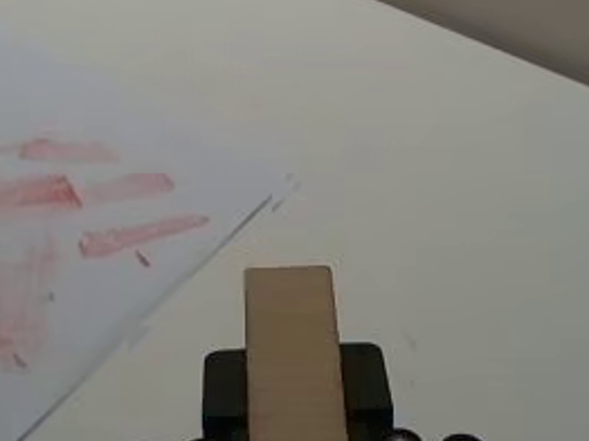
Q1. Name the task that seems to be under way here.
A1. Possibly wiping or making red marks

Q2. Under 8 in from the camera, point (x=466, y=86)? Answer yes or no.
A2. No

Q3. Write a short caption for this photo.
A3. A tan block sits between black gripper parts above a white surface with red smears.

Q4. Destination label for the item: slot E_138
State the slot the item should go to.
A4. The item should go to slot E_138.

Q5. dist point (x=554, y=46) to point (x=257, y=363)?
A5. The direct distance between point (x=554, y=46) and point (x=257, y=363) works out to 10 in.

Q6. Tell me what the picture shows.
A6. A tan, wood-like block is at the bottom between black gripper parts, with a white sheet marked by red streaks on the left of a pale surface.

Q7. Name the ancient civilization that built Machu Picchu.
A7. Machu Picchu was built by the Inca.

